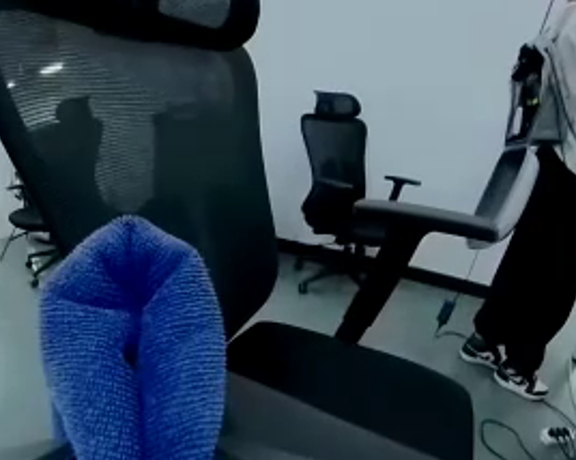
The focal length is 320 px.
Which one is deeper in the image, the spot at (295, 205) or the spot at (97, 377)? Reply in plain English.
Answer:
Comparing how far the spot at (97, 377) and the spot at (295, 205) are from the camera, the farther is the spot at (295, 205).
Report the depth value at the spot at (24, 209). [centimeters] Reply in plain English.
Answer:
The spot at (24, 209) has a depth from the camera of 161.7 cm.
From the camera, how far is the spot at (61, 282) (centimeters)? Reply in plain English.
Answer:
The spot at (61, 282) appears at a camera distance of 7.6 cm.
